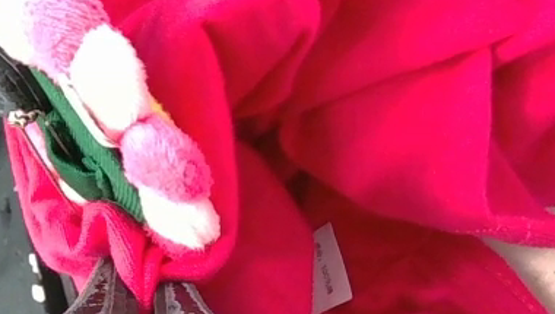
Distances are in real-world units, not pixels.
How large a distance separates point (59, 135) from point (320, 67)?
0.065 meters

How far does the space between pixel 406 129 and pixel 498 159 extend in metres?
0.021

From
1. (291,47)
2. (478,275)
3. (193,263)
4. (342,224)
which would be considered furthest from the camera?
(342,224)

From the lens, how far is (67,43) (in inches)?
3.80

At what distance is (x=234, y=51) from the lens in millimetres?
135

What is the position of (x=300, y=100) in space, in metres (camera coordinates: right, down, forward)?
(0.005, -0.014, 0.162)

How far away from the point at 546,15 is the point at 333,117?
0.050 meters

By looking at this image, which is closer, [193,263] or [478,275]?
[193,263]

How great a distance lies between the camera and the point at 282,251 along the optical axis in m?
0.160

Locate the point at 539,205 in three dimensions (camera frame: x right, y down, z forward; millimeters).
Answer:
(55, 11, 147)

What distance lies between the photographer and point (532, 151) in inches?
6.20

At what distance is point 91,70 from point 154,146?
0.016 meters

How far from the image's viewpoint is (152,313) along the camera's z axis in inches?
4.24

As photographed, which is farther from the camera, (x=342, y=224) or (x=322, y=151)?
(x=342, y=224)

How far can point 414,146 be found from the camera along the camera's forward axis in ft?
0.497

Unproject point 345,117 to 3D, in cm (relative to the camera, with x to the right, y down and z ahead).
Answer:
(1.6, -1.0, 16.2)

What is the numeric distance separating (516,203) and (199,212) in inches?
2.91

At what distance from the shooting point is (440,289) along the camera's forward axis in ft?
0.551

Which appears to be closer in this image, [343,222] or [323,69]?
[323,69]

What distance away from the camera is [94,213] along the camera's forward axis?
119 millimetres

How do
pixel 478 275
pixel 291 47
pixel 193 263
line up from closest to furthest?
pixel 193 263 < pixel 291 47 < pixel 478 275

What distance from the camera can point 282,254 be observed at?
0.159 meters

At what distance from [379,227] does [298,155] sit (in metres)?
0.032
